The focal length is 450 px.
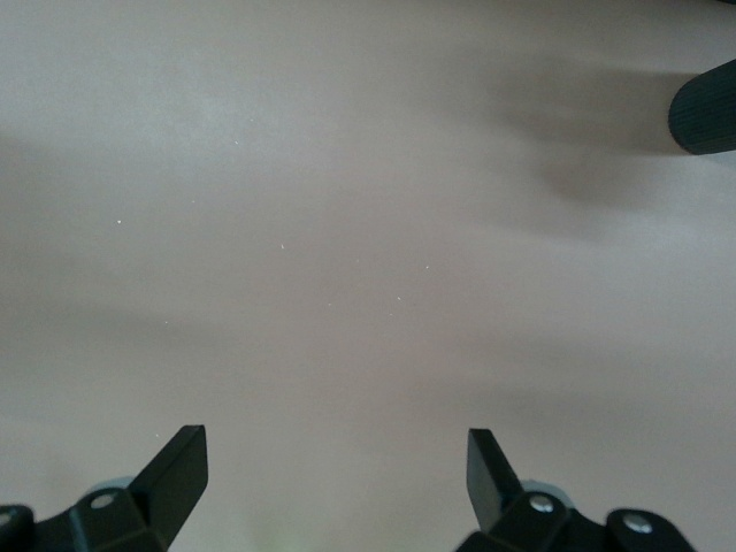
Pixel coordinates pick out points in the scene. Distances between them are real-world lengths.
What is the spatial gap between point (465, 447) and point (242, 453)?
0.320 m

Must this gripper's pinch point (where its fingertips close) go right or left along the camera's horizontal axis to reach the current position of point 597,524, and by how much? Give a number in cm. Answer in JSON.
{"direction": "right", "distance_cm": 6.4}

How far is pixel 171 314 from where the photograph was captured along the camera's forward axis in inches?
24.04

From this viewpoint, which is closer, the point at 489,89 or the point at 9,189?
the point at 489,89

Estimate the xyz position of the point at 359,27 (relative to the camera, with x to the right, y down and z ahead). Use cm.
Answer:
(-1.4, -30.7, 54.1)

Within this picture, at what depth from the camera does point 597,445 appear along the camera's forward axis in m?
0.618

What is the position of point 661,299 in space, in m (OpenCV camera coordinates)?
(0.384, 0.029, 0.582)

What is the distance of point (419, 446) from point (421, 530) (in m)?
0.135

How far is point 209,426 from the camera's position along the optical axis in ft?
2.088

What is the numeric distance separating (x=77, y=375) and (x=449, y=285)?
1.773 feet

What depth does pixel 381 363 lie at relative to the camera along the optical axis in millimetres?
611

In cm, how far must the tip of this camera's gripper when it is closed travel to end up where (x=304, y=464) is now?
52.8

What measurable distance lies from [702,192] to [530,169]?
8.62 inches

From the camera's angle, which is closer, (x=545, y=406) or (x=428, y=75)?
(x=428, y=75)

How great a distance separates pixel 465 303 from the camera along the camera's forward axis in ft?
1.943

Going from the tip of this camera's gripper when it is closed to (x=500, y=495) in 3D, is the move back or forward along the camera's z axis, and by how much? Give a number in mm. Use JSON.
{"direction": "back", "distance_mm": 50}

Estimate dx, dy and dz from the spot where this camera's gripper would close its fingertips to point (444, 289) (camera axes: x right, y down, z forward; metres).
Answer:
(0.108, -0.045, 0.427)

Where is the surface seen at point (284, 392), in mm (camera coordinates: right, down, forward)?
(-121, 161, 623)

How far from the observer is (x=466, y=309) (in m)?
0.594

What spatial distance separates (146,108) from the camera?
22.28 inches

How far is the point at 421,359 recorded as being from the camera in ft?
1.994

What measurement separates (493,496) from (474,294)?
485 millimetres

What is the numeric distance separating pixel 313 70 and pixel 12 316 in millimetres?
539

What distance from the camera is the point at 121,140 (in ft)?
1.883

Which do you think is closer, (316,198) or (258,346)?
(316,198)
